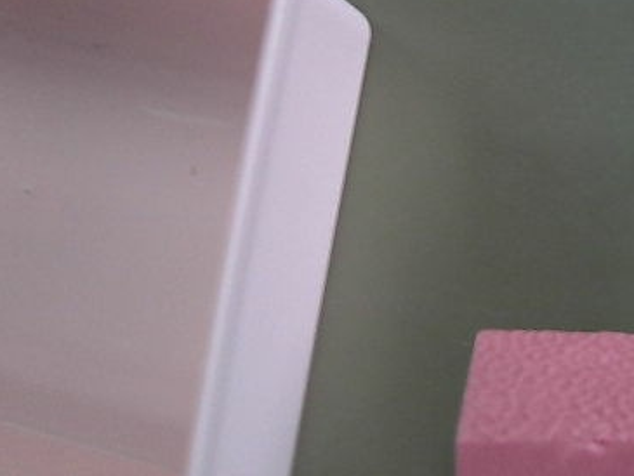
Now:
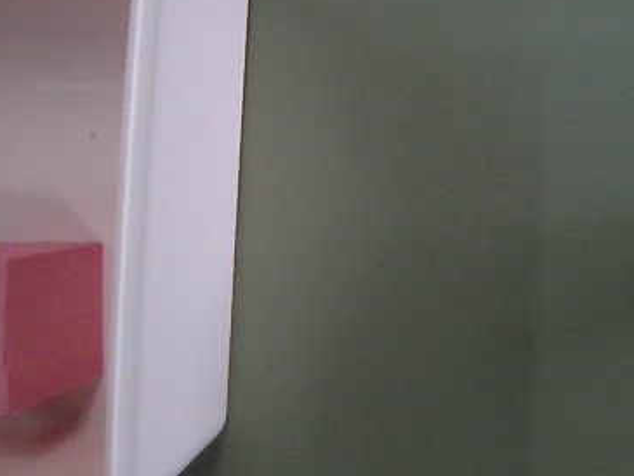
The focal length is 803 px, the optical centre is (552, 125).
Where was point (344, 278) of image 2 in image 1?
[424, 362]
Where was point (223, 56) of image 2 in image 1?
[335, 118]
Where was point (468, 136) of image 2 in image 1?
[573, 234]
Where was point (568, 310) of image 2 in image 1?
out of view
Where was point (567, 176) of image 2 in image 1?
out of view
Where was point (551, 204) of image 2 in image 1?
out of view
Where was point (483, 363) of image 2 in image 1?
out of view
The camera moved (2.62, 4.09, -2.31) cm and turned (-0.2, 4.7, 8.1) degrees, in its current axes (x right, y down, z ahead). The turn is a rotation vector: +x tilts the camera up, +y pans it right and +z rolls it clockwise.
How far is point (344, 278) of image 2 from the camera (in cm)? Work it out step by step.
Same point in image 1: (424, 362)
Lens distortion: small
Without the rotation = (424, 362) rotated by (0.2, -4.7, -8.1) degrees = (391, 383)
Shift in y = 383 - 278 = 105 px
Pixels from centre = 383 - 125 = 258 px
Depth = (focal length × move down - pixels from centre × move ahead) / shift = (803 × 4.09 - 258 × (-2.31)) / 105 = (3284.27 - (-595.98)) / 105 = 3880.25 / 105 = 37.0 cm
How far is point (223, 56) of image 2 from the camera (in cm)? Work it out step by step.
Same point in image 1: (335, 118)
Lens distortion: small
Without the rotation = (335, 118) rotated by (0.2, -4.7, -8.1) degrees = (264, 151)
Shift in y = 151 - 56 = 95 px
Pixels from centre = 151 - 125 = 26 px
Depth = (focal length × move down - pixels from centre × move ahead) / shift = (803 × 4.09 - 26 × (-2.31)) / 95 = (3284.27 - (-60.06)) / 95 = 3344.33 / 95 = 35.2 cm
